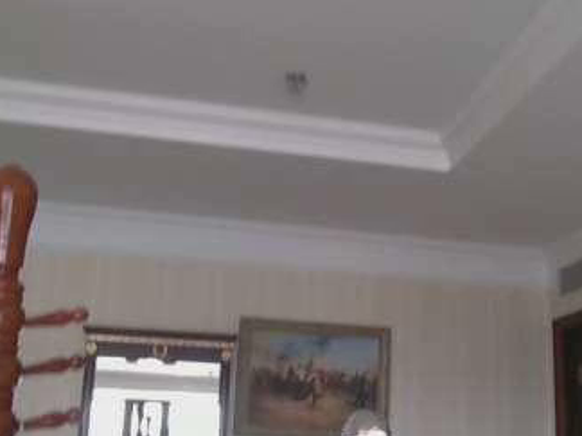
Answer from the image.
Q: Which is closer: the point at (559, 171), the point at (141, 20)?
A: the point at (141, 20)
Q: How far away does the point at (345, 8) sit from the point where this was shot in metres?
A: 2.23 m
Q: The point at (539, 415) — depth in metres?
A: 3.73 m
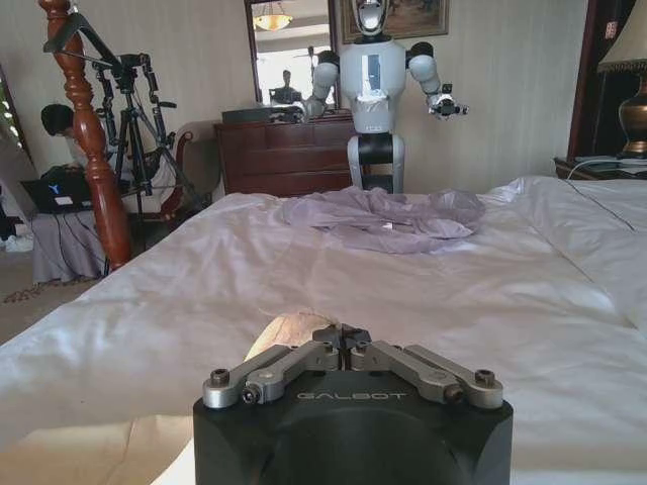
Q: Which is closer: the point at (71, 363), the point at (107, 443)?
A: the point at (107, 443)
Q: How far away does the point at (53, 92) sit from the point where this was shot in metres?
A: 3.58 m
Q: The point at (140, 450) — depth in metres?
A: 0.45 m
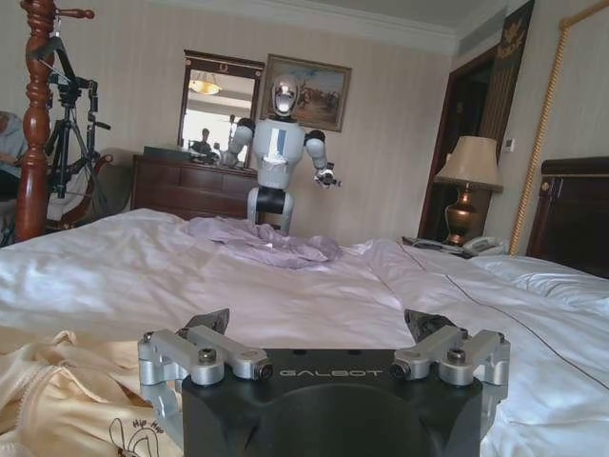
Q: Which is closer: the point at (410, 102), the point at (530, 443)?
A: the point at (530, 443)
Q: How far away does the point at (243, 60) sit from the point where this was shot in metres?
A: 3.47 m
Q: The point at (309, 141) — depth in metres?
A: 2.10 m
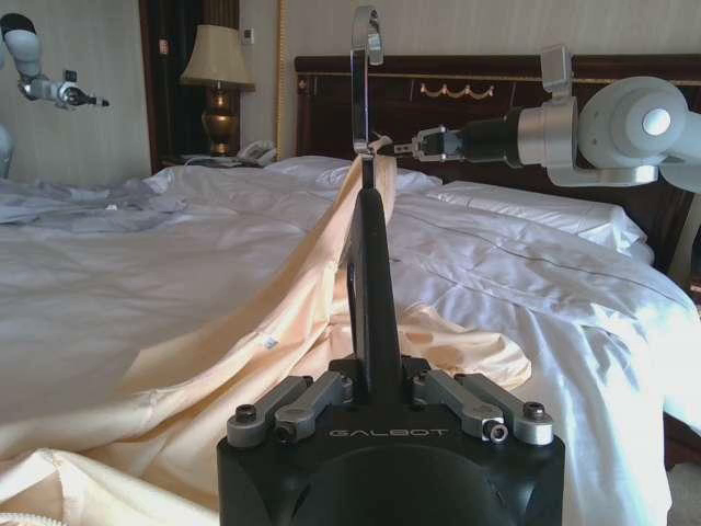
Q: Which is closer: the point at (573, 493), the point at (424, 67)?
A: the point at (573, 493)
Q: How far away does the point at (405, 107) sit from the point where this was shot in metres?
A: 2.08 m
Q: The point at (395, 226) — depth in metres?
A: 1.13 m
